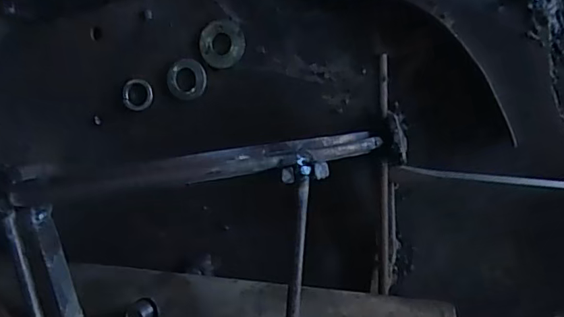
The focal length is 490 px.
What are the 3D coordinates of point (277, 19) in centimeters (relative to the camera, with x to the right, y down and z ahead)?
(-0.2, -7.7, 27.2)

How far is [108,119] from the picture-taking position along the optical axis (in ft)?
1.00

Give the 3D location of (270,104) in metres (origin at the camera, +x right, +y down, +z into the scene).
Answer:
(-0.007, -0.030, 0.278)

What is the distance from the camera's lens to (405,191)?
26.3cm

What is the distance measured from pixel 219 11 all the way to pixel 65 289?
0.17m

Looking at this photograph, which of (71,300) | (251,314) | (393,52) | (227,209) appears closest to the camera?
(71,300)

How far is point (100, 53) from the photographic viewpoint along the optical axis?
0.31 meters

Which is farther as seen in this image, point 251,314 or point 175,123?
point 175,123

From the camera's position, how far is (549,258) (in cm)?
24.8

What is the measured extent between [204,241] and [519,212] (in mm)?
176

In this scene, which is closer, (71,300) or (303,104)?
(71,300)

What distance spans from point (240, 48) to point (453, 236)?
154 millimetres

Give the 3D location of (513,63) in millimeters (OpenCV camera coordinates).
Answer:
(114, -47, 244)

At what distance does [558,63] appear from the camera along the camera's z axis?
25.9 cm

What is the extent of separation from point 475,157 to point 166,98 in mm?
177

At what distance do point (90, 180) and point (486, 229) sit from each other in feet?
0.77

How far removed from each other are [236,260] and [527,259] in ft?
0.52

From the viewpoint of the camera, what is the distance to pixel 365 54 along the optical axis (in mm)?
262

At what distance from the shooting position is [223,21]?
28.0cm

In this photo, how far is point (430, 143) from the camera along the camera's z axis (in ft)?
0.84

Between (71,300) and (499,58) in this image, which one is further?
(499,58)

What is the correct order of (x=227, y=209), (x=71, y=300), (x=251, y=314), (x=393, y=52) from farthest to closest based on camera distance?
(x=227, y=209) > (x=393, y=52) > (x=251, y=314) > (x=71, y=300)

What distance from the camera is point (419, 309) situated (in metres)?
0.22
